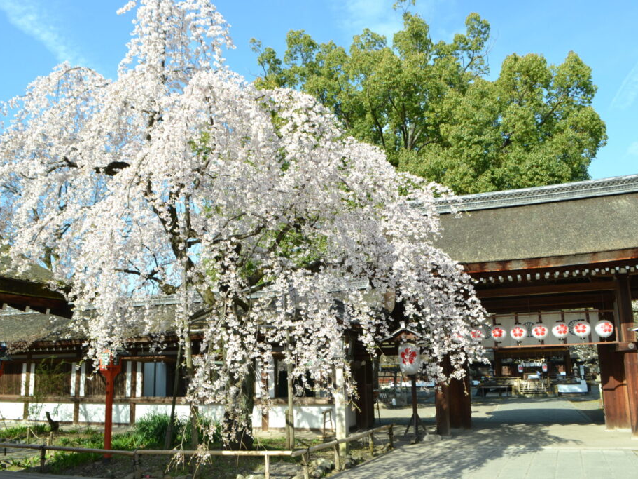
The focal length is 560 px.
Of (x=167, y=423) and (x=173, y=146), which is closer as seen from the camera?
(x=173, y=146)

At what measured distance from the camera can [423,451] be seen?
42.2 feet

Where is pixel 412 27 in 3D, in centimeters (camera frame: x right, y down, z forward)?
(504, -1137, 3002)

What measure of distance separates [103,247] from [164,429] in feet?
21.9

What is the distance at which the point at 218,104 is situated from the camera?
956cm

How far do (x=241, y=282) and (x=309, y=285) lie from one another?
4.28 ft

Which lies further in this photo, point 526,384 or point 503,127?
point 526,384

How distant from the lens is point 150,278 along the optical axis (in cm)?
1081

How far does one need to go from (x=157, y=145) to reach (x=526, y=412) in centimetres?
1881

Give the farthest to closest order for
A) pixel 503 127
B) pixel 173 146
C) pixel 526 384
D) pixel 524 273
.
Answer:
1. pixel 526 384
2. pixel 503 127
3. pixel 524 273
4. pixel 173 146

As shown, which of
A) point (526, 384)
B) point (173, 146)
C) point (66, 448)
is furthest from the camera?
point (526, 384)

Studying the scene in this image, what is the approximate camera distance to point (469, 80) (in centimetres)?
3275

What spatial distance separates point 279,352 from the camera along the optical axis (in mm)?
15548

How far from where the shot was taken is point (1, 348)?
12675 millimetres

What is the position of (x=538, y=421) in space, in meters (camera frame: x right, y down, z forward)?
(7.13, 5.90, 18.27)

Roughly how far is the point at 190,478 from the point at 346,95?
2172 cm

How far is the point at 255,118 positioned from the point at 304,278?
3.07 meters

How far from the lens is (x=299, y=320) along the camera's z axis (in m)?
10.6

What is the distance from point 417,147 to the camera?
3060 centimetres

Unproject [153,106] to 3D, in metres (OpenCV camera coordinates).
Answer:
(-3.07, -2.46, 10.27)

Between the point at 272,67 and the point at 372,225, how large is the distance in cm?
2050

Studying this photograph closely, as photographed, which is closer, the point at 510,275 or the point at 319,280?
the point at 319,280

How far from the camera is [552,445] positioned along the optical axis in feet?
42.9
